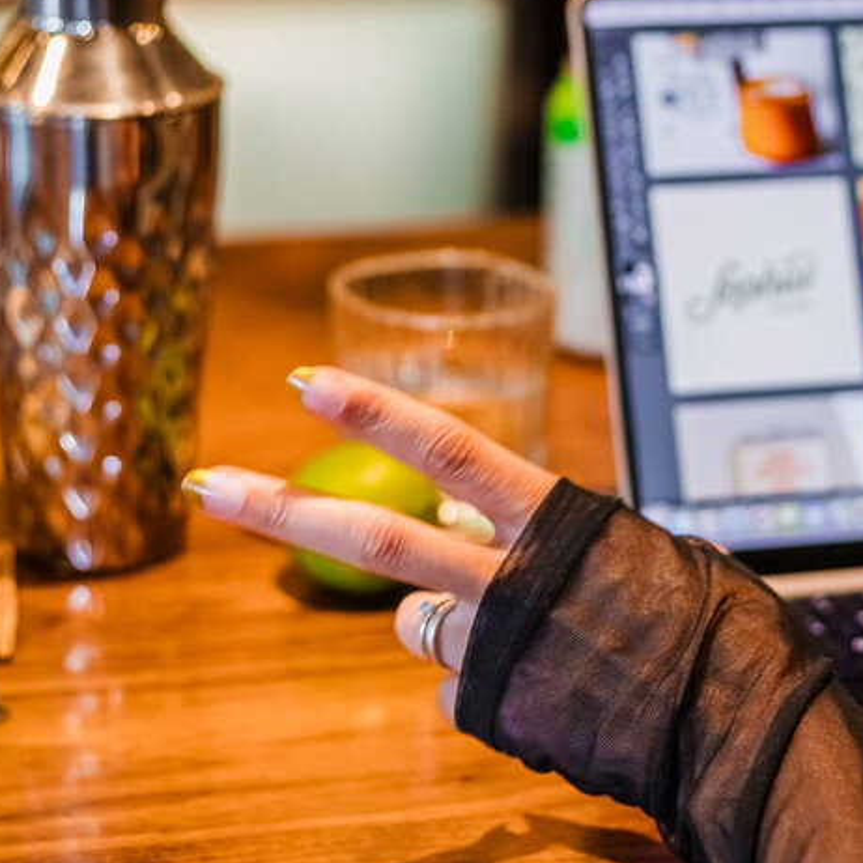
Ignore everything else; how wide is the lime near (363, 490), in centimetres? The lime near (363, 490) is roughly 4.9 cm across.
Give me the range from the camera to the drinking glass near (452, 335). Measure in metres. The range from the camera to the drinking glass near (452, 335) is 1.333 m.
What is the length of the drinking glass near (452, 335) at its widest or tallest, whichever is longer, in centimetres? The longest measurement of the drinking glass near (452, 335) is around 8.8 cm.
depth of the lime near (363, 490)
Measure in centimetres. In this image, the depth of the lime near (363, 490) is roughly 125.7 cm.
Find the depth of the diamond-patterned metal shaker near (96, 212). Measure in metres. The diamond-patterned metal shaker near (96, 212) has a depth from the camera of 1.231 m.
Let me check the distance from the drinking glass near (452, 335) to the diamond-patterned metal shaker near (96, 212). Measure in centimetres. The 3D distance between the drinking glass near (452, 335) and the diamond-patterned metal shaker near (96, 212) comes to 16.0 cm.
